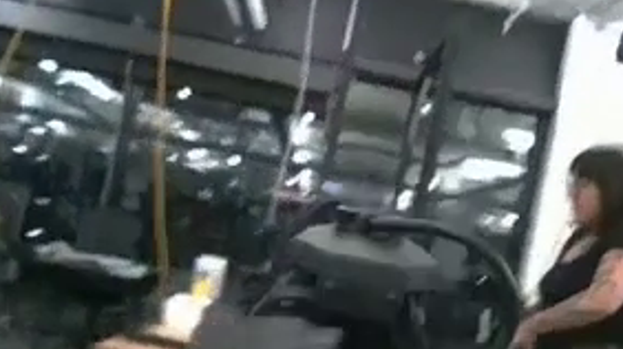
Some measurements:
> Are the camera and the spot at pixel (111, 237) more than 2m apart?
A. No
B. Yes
B.
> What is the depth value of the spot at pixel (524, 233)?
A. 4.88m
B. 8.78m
A.
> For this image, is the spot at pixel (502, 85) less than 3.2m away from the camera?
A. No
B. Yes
A.
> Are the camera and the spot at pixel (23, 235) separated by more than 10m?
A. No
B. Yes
A.
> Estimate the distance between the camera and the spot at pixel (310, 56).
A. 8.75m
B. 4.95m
B.
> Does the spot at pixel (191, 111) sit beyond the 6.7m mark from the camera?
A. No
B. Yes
A.
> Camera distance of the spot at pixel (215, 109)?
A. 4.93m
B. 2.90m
A.
